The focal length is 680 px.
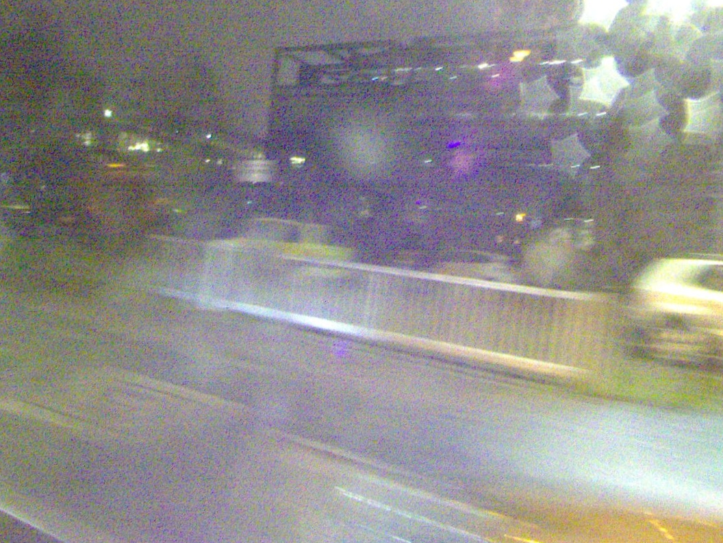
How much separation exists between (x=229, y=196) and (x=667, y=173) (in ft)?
106

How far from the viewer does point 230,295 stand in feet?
37.0

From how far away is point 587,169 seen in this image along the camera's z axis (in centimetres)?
4863

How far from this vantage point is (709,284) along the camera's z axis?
399 inches

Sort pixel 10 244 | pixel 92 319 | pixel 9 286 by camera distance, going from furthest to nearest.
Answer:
pixel 10 244
pixel 9 286
pixel 92 319

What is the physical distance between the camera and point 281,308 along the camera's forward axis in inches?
483

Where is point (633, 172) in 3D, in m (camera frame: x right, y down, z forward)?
(17.19, -5.99, 42.29)

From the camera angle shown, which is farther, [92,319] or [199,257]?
[199,257]

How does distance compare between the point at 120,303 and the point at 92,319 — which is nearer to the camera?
the point at 92,319

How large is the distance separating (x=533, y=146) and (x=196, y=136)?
24.2 m

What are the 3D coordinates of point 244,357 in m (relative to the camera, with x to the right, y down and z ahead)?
(-1.38, 0.97, 8.03)

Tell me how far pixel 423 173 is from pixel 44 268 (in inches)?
1561

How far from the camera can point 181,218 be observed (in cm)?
1698

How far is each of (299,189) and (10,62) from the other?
132 feet

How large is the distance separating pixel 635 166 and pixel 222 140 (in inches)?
1115

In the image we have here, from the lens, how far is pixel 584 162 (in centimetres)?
4857

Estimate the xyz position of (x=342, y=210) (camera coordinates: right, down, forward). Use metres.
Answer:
(-1.49, -4.70, 54.64)

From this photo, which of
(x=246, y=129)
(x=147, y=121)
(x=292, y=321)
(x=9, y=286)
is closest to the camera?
(x=292, y=321)

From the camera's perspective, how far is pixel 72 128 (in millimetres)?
15516

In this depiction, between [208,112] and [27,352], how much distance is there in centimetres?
4845

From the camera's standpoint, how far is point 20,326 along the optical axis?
8.38 metres

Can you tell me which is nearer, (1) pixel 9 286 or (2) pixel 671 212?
(1) pixel 9 286

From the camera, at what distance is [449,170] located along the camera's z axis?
1940 inches
